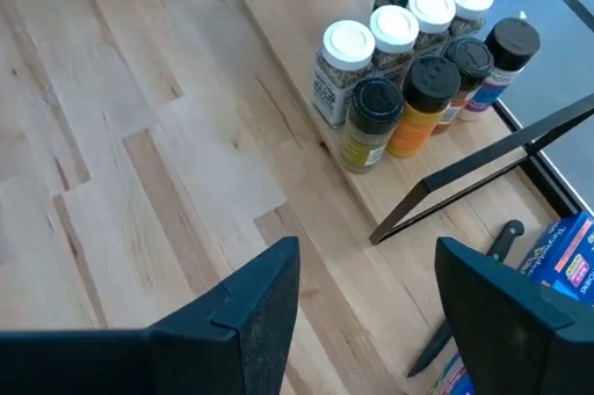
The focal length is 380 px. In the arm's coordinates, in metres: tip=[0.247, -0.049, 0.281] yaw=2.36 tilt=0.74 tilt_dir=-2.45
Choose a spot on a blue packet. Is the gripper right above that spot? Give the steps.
Blue packet: pixel (571, 256)
Spot straight below the gripper: (319, 311)
Gap right in the image ~ 0.249 m
Gap up in the image ~ 0.051 m
Image right, in the arm's axes = (cos(yaw), sin(yaw)) = (cos(2.36), sin(2.36)) = (-0.710, 0.704)
Image up, in the arm's axes = (-sin(yaw), cos(yaw)) = (-0.704, -0.710)
Move = gap right * image right + gap up * image up = 0.249 * (-0.710, 0.704) + 0.051 * (-0.704, -0.710) = (-0.213, 0.139) m
Goal = tip + move = (0.247, -0.049) + (-0.213, 0.139) = (0.034, 0.090) m
Distance to move = sqrt((-0.213)**2 + 0.139**2) = 0.254 m
Lined up (within 0.02 m)? 0.254 >= 0.02, so no
